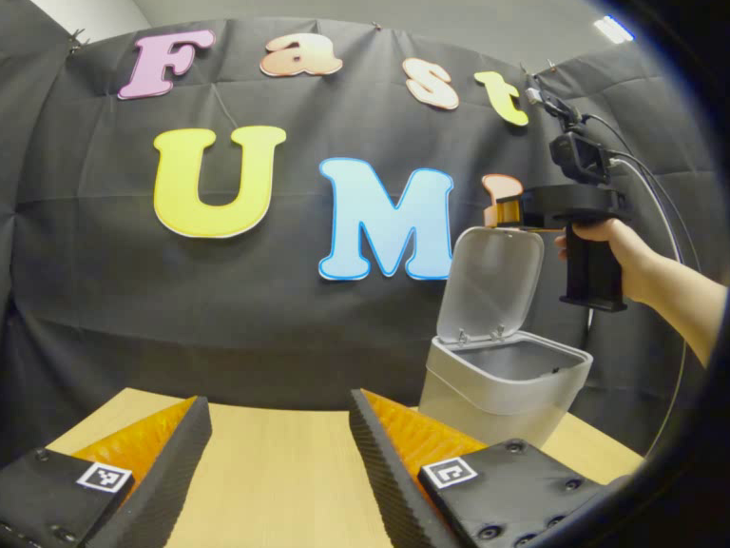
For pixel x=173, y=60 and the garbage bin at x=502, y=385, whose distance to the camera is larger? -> pixel x=173, y=60
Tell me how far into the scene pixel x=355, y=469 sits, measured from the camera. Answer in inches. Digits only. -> 18.7
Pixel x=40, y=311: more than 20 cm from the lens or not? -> yes
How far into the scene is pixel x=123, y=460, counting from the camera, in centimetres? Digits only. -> 5.8
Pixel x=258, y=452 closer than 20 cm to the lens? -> no
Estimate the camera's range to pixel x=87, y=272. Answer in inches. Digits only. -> 20.3
